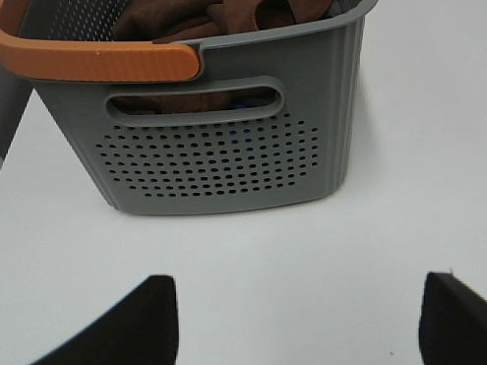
The gap from the gripper tips to the grey perforated basket at (231, 154) is around 27.0 cm.
The side of the gripper that the orange handle at (93, 60) is on is the left.
The gap from the gripper tips to the dark brown towel at (225, 7) is around 34.0 cm.
Seen from the hand camera, aiming at the orange handle at (93, 60) calls for a shift up.
Depth-wise, along the approach, the orange handle at (93, 60) lies in front of the fingers by 20.5 cm.
